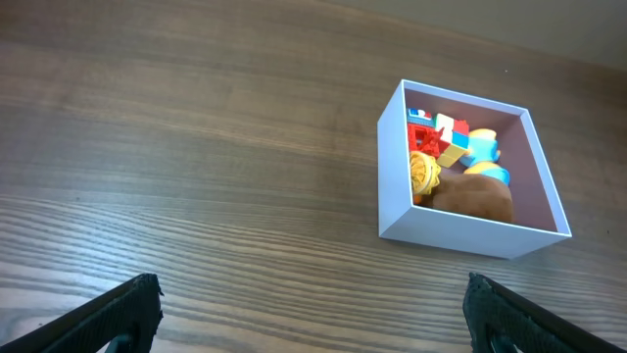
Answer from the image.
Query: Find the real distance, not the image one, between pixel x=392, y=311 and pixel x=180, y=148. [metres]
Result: 0.323 m
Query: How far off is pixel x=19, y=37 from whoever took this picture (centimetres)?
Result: 44.3 cm
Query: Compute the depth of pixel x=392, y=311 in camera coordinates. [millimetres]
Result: 356 mm
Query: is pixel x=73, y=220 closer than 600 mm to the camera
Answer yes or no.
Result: yes
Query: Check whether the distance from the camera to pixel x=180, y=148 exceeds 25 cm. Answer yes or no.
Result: yes
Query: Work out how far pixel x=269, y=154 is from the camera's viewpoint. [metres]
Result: 0.427 m
